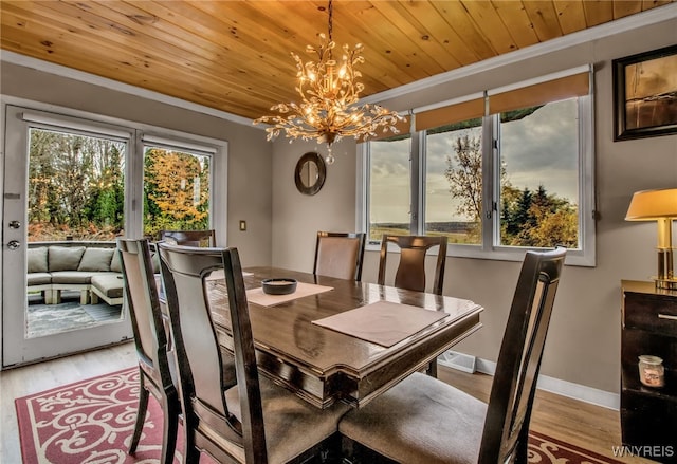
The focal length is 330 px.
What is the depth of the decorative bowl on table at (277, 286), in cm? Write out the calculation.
Edges: (262, 286), (296, 286)
True size ≈ 17.8 cm
Apparent size = 296 − 262 = 34 px
Depth = focal length × true size / apparent size = 330 × 17.8 / 34 = 172.8 cm
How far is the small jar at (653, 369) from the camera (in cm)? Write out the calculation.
Edges: (651, 355), (651, 387)
True size ≈ 16.5 cm
Apparent size = 387 − 355 = 32 px
Depth = focal length × true size / apparent size = 330 × 16.5 / 32 = 170.2 cm
